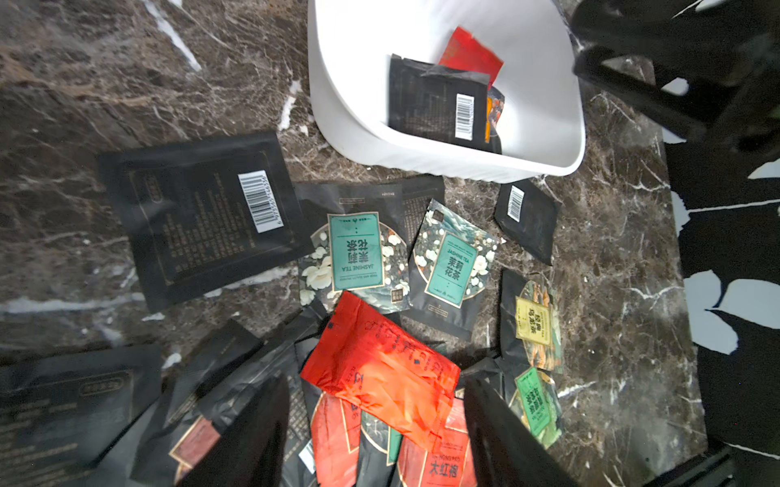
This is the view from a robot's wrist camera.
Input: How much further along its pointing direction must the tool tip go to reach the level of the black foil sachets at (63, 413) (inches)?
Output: Something like 0.4 inches.
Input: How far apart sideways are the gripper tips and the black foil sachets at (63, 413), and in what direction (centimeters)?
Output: It comes to 13.7 centimeters left.
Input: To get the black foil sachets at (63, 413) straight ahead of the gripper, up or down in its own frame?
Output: Move down.
